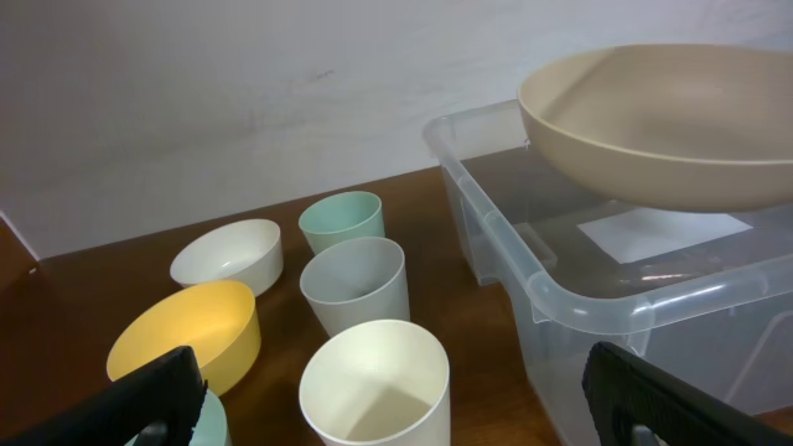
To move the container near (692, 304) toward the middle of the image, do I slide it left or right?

left

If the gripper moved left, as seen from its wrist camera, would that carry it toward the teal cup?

yes

